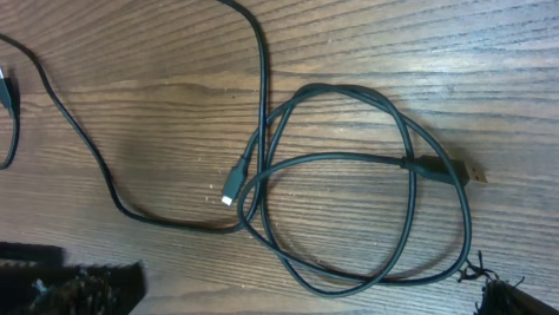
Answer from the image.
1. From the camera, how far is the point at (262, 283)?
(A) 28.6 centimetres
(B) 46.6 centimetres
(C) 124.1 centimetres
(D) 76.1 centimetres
A
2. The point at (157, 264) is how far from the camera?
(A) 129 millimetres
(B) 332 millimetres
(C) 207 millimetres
B
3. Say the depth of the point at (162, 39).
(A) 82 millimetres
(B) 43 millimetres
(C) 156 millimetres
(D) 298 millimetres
D
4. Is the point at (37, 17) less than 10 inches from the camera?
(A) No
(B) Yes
A
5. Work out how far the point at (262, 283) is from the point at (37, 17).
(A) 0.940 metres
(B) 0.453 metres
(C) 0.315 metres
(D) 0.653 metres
C
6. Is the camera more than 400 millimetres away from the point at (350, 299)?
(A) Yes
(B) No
B
